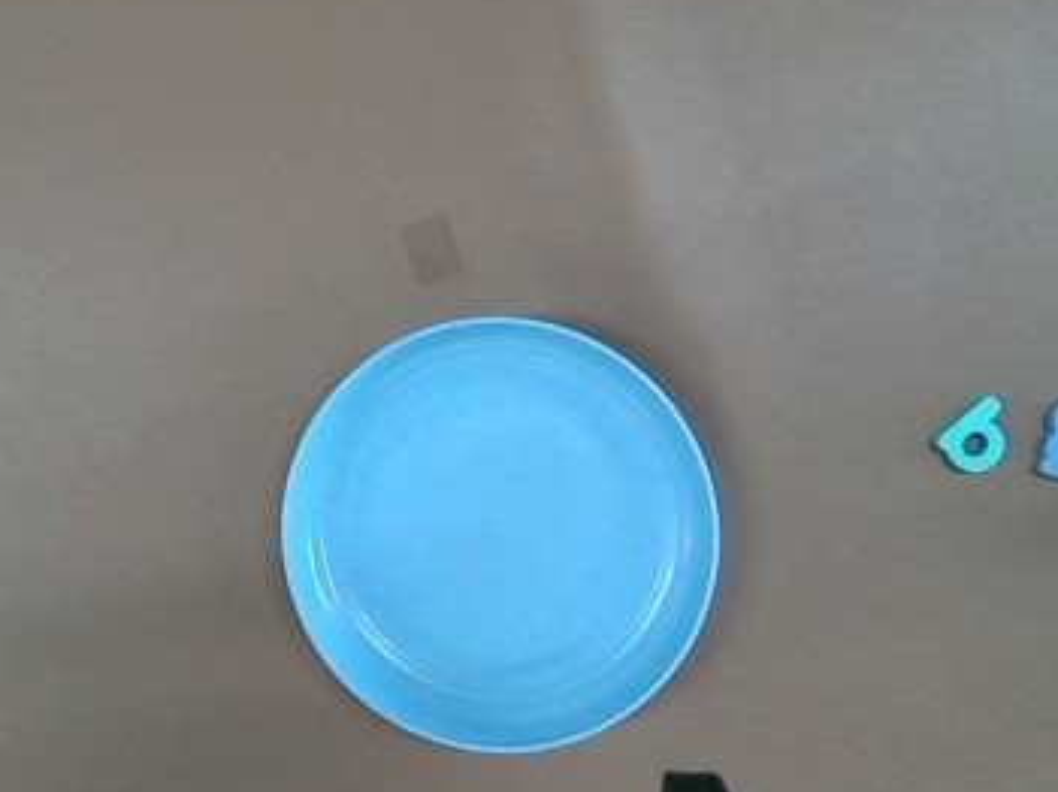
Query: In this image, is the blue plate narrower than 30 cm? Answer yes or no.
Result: Yes.
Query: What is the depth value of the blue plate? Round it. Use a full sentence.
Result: Looking through the camera, the blue plate is about 55 cm away.
